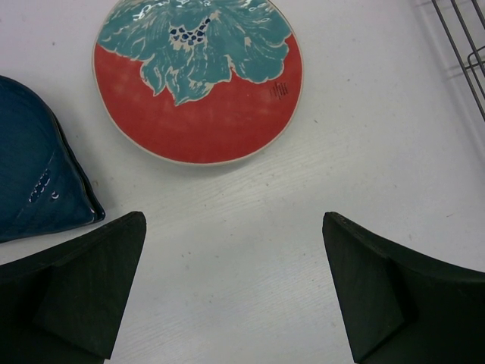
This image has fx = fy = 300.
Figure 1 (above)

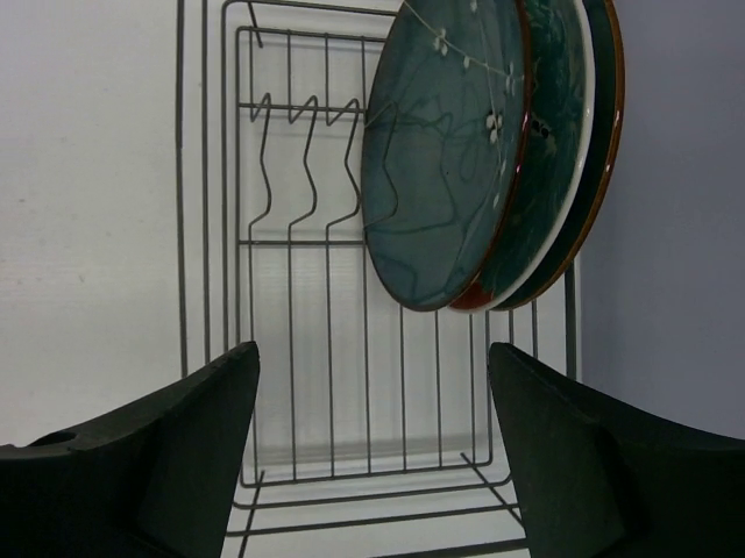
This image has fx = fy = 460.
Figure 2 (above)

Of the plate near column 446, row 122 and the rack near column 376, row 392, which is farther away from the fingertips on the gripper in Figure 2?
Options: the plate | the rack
the rack

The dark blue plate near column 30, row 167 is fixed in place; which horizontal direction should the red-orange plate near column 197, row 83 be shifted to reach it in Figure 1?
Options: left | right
left

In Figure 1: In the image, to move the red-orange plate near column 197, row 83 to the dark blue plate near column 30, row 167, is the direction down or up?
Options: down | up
down

